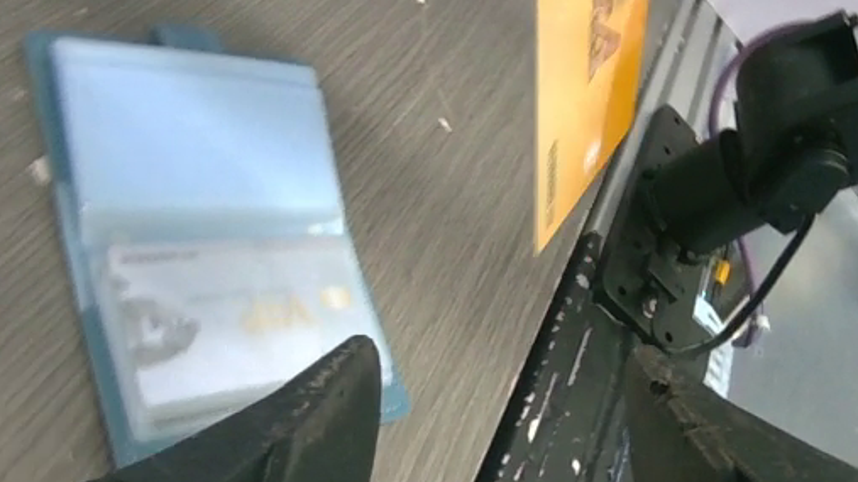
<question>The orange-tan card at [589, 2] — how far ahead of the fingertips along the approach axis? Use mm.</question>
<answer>Approximately 46 millimeters.</answer>
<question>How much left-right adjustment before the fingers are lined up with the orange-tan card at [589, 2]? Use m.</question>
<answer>That's 0.017 meters right.</answer>
